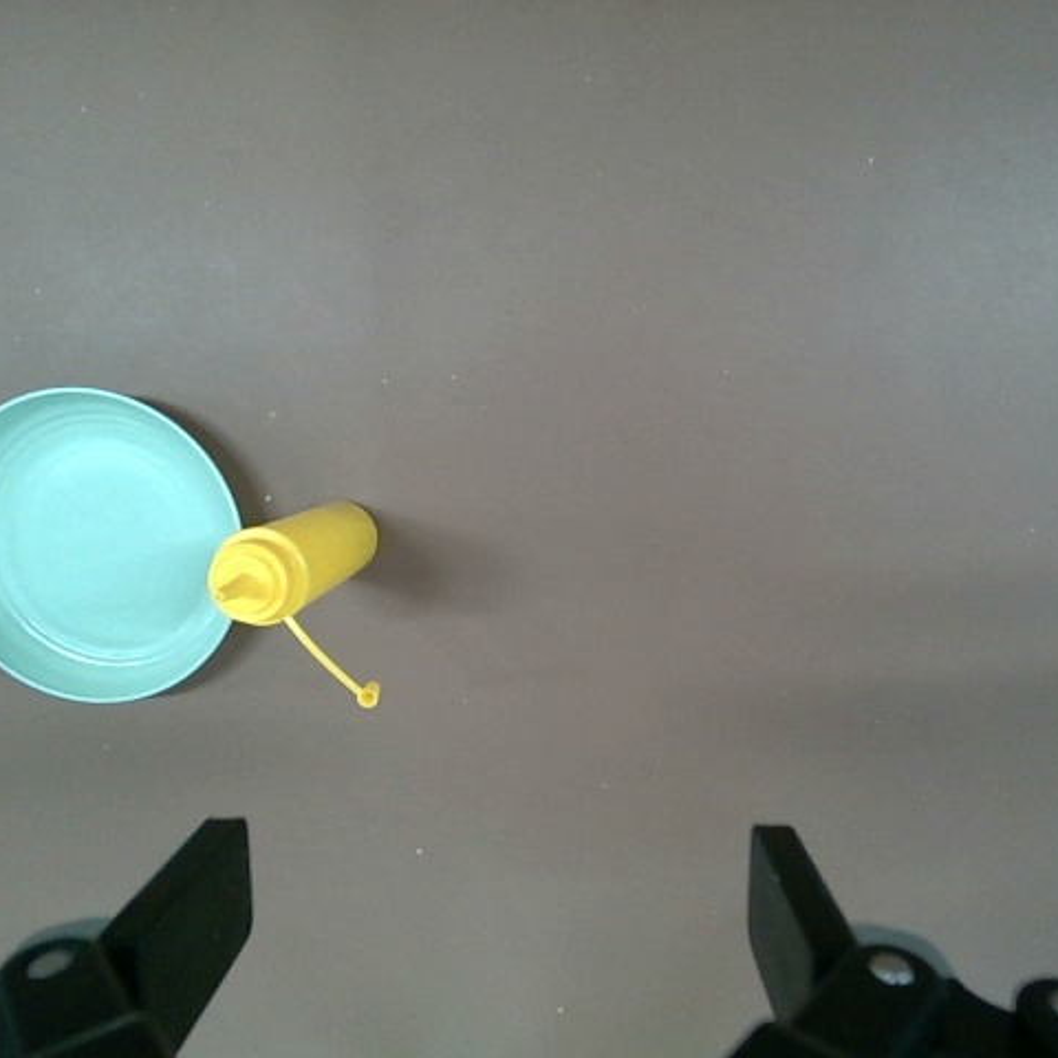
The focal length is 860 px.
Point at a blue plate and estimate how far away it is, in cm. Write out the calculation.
Location: (80, 508)
Edges: (65, 697), (99, 390)
Span in pixels = sqrt((99 - 65)^2 + (697 - 390)^2) = 309 px
Physical span: about 19.7 cm
Distance from the camera = focal length * physical span / span in pixels = 860 * 19.7 / 309 = 54.8 cm
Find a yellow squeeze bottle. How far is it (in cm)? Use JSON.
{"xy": [276, 567], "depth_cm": 38.9}
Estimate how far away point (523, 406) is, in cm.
52.2
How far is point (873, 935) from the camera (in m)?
0.56
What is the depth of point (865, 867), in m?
0.56
